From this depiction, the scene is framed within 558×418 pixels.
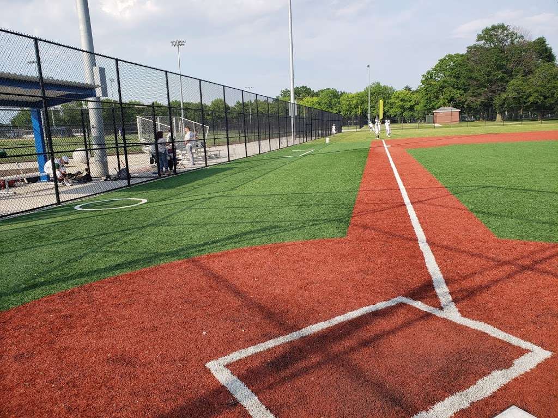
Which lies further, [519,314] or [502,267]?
[502,267]

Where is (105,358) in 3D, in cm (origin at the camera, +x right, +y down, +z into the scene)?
(-144, 125, 322)

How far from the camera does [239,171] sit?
16.5m

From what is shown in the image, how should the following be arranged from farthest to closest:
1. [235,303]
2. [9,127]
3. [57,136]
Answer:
[57,136] > [9,127] > [235,303]

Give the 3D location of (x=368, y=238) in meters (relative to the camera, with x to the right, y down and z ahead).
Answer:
(1.43, 0.48, 6.18)

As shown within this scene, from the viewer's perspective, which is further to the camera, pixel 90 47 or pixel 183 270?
pixel 90 47

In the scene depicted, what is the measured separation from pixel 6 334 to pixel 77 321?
1.99 feet

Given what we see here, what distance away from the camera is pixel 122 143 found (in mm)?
13539

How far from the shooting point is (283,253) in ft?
18.5

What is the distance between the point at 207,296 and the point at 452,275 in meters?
2.90

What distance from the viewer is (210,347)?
10.9ft

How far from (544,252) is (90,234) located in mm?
7281

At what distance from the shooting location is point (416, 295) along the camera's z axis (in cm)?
412

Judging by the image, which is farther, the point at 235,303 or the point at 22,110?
the point at 22,110

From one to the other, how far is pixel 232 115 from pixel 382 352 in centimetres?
2382

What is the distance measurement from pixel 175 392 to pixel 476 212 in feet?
21.8

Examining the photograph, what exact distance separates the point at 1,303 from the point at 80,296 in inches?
32.7

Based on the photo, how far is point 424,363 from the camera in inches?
116

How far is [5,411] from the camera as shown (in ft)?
8.73

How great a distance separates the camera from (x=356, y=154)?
22.0 meters

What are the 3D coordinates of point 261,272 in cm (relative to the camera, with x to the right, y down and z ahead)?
(-23, 82, 492)

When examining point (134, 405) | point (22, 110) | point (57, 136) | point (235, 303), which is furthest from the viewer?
point (57, 136)

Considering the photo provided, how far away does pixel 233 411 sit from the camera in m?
2.54
